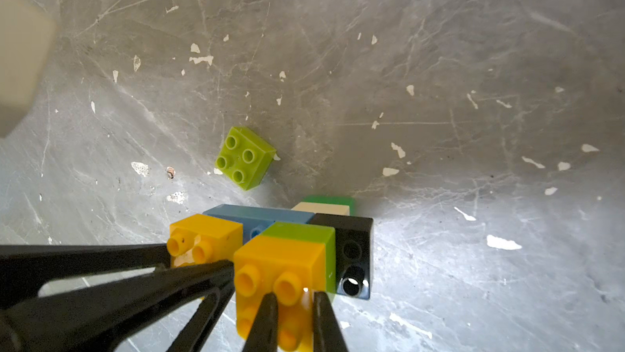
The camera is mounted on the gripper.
the yellow brick at pixel x=204, y=239 forward offset from the jaw tips along the tool axis	1.3 inches
the yellow brick at pixel x=204, y=239 lateral displacement from the gripper axis	left by 1.6 inches
